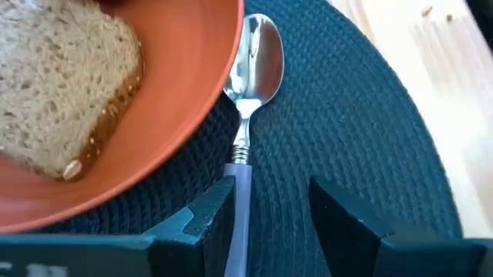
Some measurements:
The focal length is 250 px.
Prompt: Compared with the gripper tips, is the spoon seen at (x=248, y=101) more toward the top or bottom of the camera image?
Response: The spoon seen at (x=248, y=101) is nearer the top of the camera image than the gripper tips.

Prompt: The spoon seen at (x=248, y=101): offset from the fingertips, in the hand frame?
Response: It's 0.4 inches to the left, 1.2 inches up and 1.1 inches forward.

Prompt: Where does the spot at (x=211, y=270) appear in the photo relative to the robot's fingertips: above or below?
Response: In the photo, the spot at (x=211, y=270) is below the robot's fingertips.

